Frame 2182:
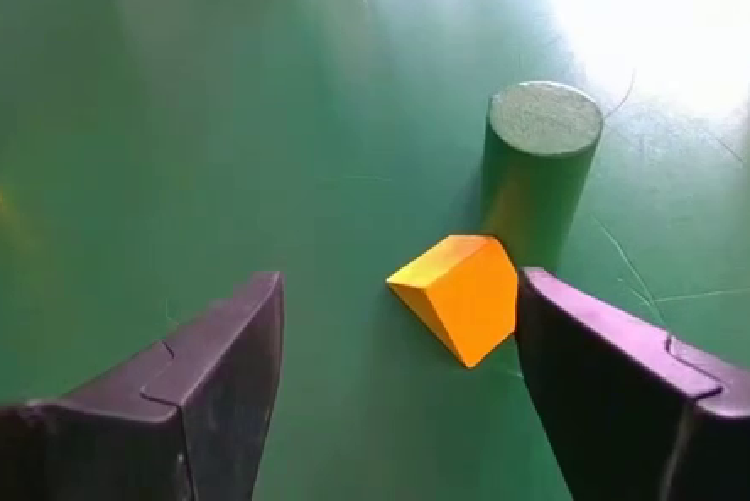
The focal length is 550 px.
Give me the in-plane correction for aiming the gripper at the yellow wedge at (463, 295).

2.3 cm right; 3.0 cm down

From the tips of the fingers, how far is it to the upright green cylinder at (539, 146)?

6.1 cm

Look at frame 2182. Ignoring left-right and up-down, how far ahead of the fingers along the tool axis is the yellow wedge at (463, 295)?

5.1 cm

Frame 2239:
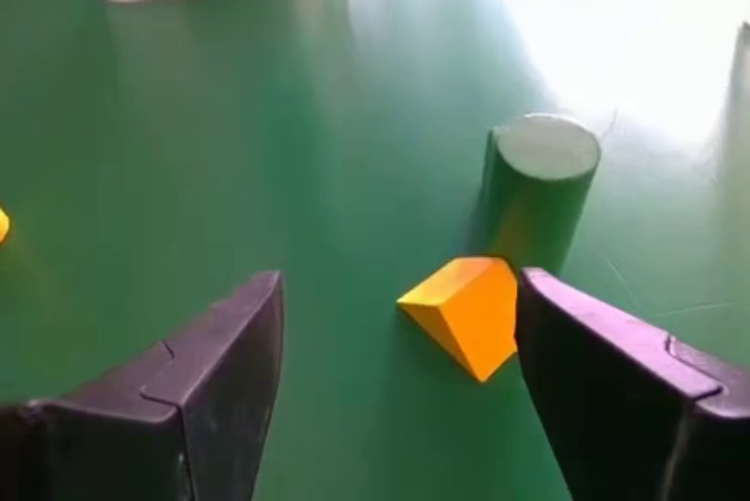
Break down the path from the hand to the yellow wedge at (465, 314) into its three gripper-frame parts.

2.6 cm right; 4.0 cm down; 5.7 cm forward

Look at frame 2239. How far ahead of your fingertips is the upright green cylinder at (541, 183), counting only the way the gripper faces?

5.3 cm

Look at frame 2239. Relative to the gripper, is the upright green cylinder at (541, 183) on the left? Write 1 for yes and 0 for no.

0

